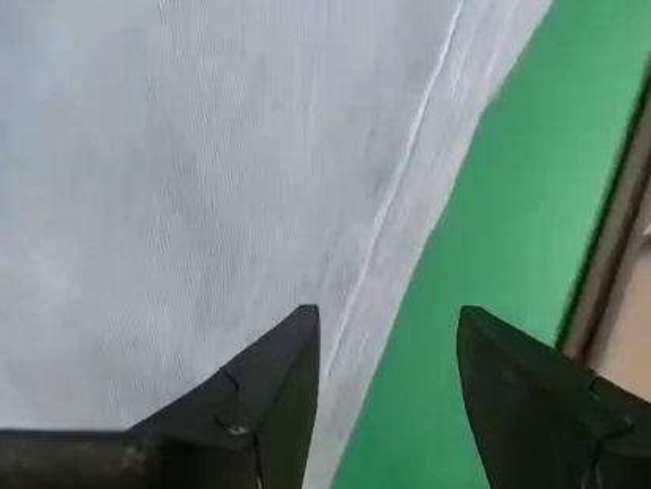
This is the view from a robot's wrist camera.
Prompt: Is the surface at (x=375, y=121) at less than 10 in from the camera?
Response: Yes

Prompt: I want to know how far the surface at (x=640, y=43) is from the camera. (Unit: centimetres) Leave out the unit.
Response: 19.4

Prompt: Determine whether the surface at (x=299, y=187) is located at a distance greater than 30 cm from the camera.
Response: No

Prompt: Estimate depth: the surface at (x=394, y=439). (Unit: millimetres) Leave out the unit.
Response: 199

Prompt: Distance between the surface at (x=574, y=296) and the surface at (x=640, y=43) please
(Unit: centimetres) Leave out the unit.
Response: 10.1

